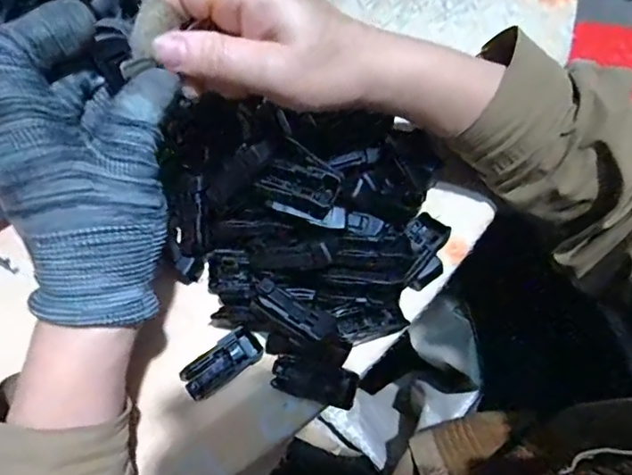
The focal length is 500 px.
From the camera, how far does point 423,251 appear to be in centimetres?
28.9

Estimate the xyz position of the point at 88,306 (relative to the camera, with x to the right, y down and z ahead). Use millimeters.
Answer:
(-92, 28, 204)

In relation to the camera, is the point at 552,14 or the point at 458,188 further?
the point at 552,14

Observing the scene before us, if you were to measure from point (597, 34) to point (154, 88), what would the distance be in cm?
79.2

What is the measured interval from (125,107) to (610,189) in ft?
0.834

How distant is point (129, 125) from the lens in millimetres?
211

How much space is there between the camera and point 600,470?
0.894 ft

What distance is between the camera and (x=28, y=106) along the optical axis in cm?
18.8

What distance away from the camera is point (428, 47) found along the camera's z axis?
0.828 ft

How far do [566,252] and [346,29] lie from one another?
0.206 m

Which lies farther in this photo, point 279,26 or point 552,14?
point 552,14

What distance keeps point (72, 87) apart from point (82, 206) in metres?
0.059

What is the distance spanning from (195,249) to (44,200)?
116mm

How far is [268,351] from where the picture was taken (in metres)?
0.293

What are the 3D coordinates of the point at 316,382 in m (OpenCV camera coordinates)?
(0.001, 0.081, 0.284)

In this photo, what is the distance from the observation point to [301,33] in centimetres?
21.2

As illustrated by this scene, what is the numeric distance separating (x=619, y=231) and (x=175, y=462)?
0.931 feet

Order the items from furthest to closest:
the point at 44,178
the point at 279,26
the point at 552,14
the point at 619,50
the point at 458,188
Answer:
the point at 619,50, the point at 552,14, the point at 458,188, the point at 279,26, the point at 44,178

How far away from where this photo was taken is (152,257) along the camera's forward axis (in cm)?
21.6

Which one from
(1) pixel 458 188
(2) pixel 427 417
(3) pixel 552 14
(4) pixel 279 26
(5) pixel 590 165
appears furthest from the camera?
(2) pixel 427 417

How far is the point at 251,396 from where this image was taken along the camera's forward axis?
0.287 meters

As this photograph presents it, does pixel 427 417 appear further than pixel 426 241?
Yes

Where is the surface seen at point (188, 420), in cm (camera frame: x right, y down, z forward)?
(-7.1, 10.3, 28.3)
